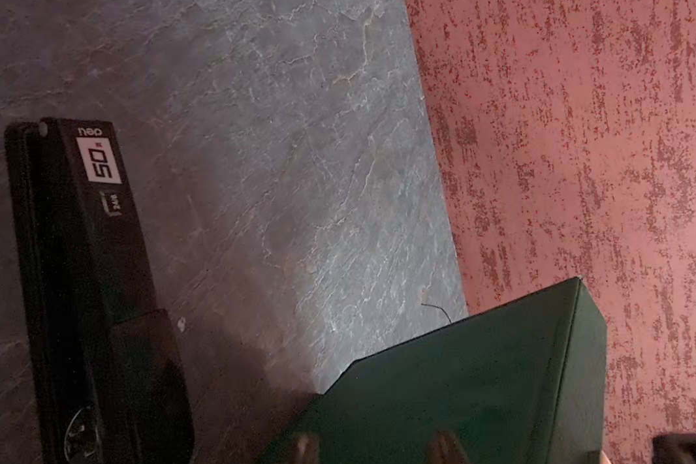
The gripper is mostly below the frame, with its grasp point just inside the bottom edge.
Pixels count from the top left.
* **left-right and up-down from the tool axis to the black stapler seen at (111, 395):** 4.0 inches left, 2.0 inches down
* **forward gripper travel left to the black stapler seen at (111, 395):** 2.3 inches
